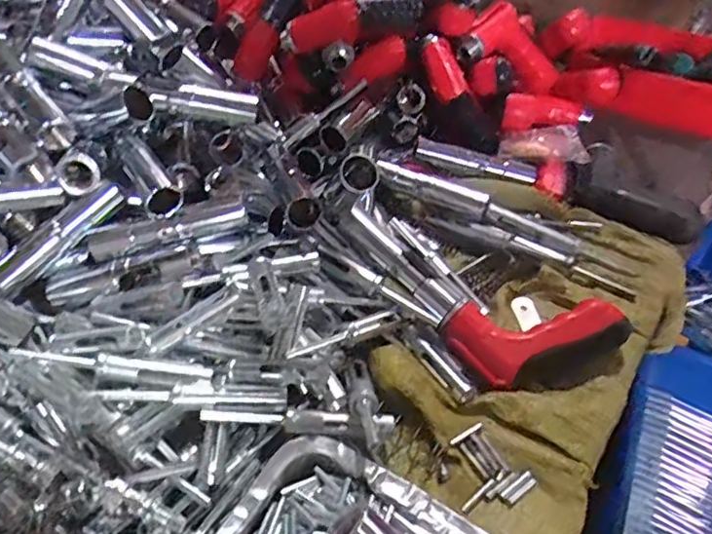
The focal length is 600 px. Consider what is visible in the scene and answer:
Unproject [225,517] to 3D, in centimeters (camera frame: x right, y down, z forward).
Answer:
(-8.2, 15.8, 37.7)

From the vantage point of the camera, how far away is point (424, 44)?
584 millimetres

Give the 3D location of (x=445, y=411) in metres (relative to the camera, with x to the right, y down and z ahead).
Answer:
(0.066, 0.106, 0.443)

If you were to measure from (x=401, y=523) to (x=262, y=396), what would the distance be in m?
0.12

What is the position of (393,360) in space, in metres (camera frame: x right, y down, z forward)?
(0.028, 0.070, 0.455)

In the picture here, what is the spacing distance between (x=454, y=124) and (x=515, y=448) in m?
0.32

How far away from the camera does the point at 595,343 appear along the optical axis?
1.510ft

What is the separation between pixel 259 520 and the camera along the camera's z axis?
14.80 inches

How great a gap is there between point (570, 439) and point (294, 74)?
0.40m

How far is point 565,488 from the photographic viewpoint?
0.42 m

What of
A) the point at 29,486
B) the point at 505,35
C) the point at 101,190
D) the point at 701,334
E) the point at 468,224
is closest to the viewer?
the point at 29,486

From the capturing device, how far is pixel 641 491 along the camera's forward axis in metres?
0.85

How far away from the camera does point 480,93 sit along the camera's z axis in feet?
1.96

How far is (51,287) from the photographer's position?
46.8cm

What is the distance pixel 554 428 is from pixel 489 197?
8.56 inches

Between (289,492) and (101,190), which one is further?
(101,190)

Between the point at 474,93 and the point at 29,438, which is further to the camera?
the point at 474,93

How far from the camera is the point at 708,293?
4.186ft

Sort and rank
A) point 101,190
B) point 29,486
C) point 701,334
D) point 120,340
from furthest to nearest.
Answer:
point 701,334 → point 101,190 → point 120,340 → point 29,486

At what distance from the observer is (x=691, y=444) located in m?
0.89

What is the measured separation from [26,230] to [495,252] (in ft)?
1.29

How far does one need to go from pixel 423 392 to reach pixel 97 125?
12.70 inches

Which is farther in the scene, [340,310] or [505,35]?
[505,35]
